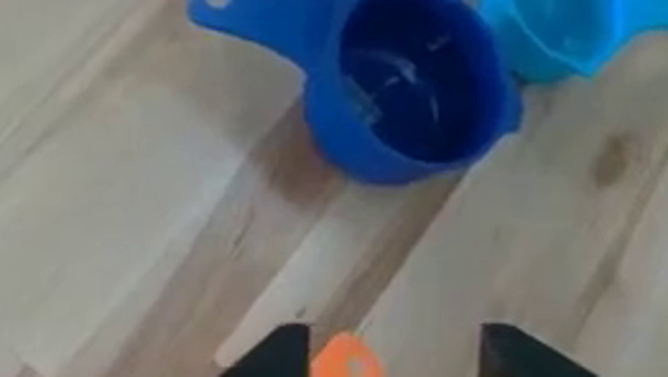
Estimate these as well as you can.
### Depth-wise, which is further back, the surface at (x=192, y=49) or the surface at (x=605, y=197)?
The surface at (x=605, y=197)

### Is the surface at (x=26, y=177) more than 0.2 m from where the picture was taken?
Yes

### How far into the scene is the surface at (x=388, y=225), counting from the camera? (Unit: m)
Roughly 0.392 m

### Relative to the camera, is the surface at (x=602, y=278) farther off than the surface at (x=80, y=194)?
Yes

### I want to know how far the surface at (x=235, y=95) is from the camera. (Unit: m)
Roughly 0.376 m

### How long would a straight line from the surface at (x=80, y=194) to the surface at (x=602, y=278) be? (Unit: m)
Roughly 0.268 m

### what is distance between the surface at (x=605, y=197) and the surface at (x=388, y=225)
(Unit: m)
Roughly 0.135 m

